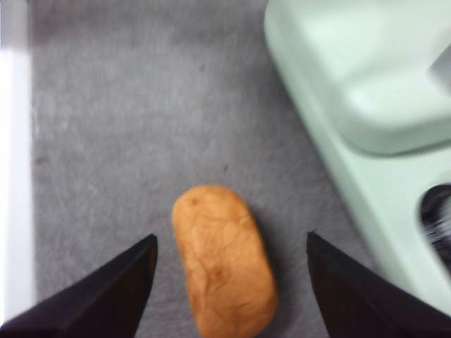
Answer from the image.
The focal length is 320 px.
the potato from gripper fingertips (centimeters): 5.2
